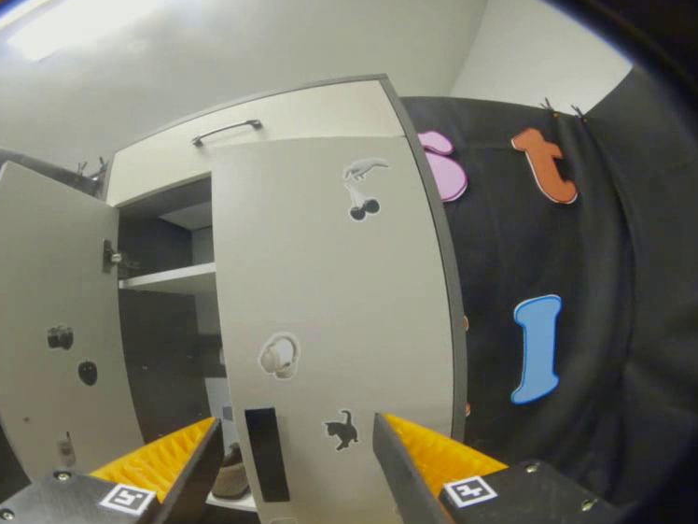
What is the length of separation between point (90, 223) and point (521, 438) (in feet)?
3.610

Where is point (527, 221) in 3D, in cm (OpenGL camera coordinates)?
(44.1, 12.2, -63.5)

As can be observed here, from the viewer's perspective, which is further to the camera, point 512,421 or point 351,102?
point 512,421

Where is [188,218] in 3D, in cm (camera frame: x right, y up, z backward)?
(-32.2, 11.1, -54.1)

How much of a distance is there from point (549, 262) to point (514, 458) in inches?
23.85

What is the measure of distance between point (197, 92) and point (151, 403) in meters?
1.859

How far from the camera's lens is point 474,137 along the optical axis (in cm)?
68.5

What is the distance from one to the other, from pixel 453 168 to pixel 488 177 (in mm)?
91

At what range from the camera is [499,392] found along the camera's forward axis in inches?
24.15

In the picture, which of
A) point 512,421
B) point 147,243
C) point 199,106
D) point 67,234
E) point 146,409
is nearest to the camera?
point 67,234

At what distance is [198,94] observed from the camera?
1402mm

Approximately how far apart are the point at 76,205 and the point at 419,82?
6.432ft

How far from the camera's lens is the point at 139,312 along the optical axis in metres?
0.418

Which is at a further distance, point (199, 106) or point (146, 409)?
point (199, 106)

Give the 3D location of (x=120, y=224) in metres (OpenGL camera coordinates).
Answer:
(-0.376, 0.086, -0.393)

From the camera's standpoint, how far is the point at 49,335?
21.5 cm

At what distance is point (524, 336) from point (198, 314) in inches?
30.91

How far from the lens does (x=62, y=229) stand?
0.262 metres

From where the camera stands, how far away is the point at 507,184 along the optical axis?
2.142 ft

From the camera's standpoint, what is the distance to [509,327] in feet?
2.047

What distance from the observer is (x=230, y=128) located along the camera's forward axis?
389 millimetres

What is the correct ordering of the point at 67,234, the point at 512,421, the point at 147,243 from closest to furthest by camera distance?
the point at 67,234
the point at 147,243
the point at 512,421
